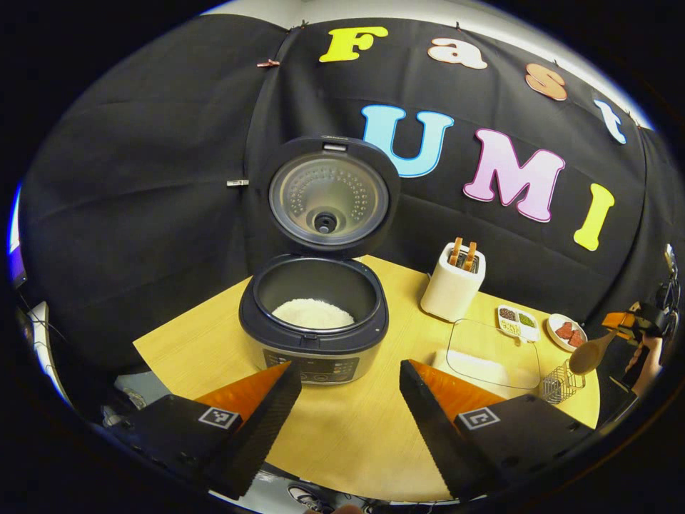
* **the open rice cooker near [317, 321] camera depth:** 421 millimetres
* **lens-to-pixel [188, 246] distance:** 780 millimetres
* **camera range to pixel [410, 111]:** 625 millimetres
